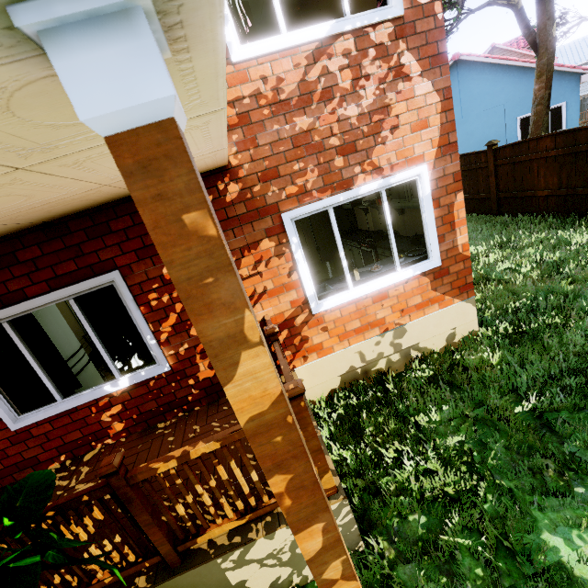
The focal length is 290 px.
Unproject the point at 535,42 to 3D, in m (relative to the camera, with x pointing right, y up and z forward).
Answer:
(7.38, 7.69, 8.99)

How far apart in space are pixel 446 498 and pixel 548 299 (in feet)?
13.2

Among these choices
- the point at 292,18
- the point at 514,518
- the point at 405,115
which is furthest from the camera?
the point at 292,18

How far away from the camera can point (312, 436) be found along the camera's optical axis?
2193 mm

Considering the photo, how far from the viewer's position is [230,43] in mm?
3010

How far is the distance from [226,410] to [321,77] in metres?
4.15

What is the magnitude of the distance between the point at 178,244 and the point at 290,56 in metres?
3.45

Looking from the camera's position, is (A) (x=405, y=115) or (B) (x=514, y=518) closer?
(B) (x=514, y=518)

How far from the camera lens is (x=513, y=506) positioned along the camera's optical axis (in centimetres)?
253

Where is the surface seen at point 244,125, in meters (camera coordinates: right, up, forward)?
(-0.55, 1.87, 3.26)

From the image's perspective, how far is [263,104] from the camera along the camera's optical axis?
3.24 meters

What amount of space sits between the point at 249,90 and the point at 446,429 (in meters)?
4.44

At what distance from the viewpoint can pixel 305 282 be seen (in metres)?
3.88

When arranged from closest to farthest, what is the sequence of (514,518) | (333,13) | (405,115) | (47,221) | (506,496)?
(514,518) → (506,496) → (47,221) → (405,115) → (333,13)

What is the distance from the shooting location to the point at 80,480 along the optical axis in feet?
11.4

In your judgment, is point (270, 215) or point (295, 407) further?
point (270, 215)

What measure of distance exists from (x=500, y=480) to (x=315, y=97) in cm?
440

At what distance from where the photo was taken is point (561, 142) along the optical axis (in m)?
7.45

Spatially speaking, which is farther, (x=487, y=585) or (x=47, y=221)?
(x=47, y=221)

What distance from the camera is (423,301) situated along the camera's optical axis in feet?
14.4

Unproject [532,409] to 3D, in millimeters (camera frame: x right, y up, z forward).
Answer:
(2726, -1318, 3361)

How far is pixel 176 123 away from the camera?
682 mm

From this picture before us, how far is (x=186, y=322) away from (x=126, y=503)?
2034 mm
